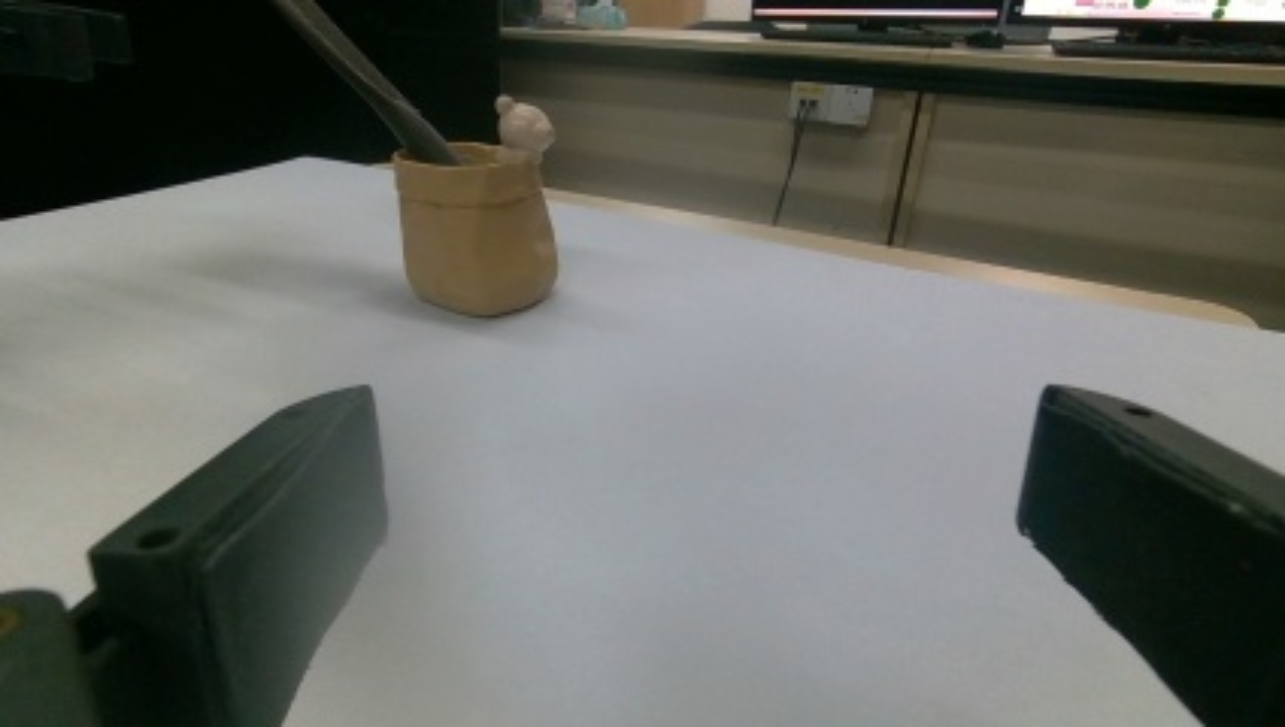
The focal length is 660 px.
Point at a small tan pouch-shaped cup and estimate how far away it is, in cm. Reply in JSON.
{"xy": [480, 249], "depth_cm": 33.0}
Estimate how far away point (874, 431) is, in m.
0.262
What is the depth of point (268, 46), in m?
1.041
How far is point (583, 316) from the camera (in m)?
0.351
